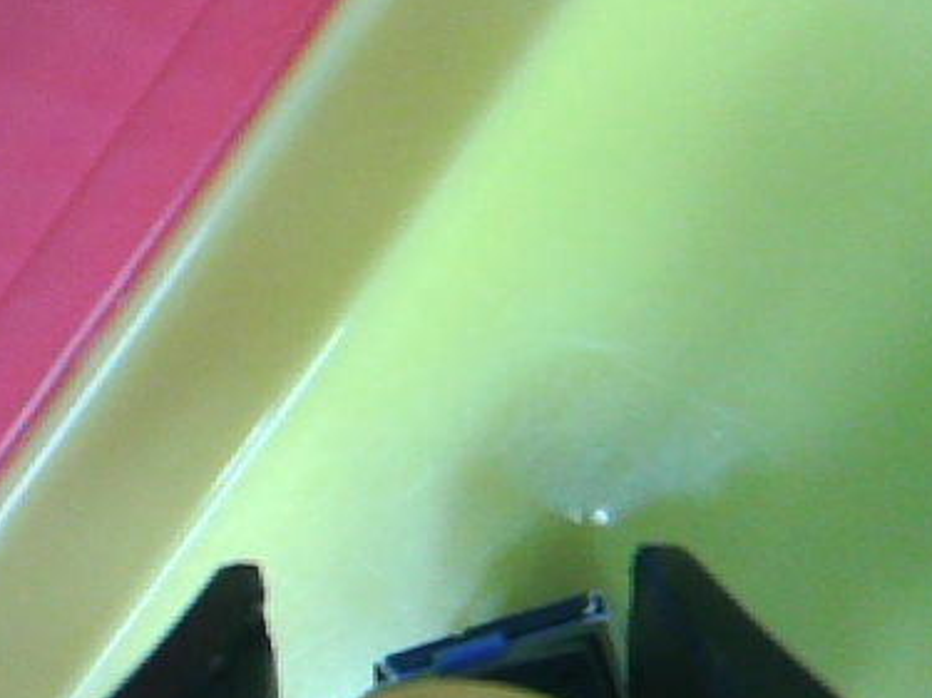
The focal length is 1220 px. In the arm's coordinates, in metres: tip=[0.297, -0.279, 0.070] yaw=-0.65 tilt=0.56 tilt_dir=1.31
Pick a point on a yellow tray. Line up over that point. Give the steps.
Yellow tray: pixel (741, 187)
Spot straight below the gripper: (471, 654)
Offset right in the picture: about 0.028 m
Offset up in the picture: about 0.056 m
Picture right, in the arm's axes = (cos(yaw), sin(yaw)) = (cos(-0.65), sin(-0.65)) = (0.796, -0.605)
Picture up, in the arm's axes = (-sin(yaw), cos(yaw)) = (0.605, 0.796)
Move = offset right * picture right + offset up * picture up = 0.028 * (0.796, -0.605) + 0.056 * (0.605, 0.796) = (0.056, 0.028) m
Target = tip + move = (0.297, -0.279) + (0.056, 0.028) = (0.353, -0.251) m
Distance to move = sqrt(0.056^2 + 0.028^2) = 0.063 m
Lined up to begin with (within 0.02 m)? 0.063 >= 0.02, so no
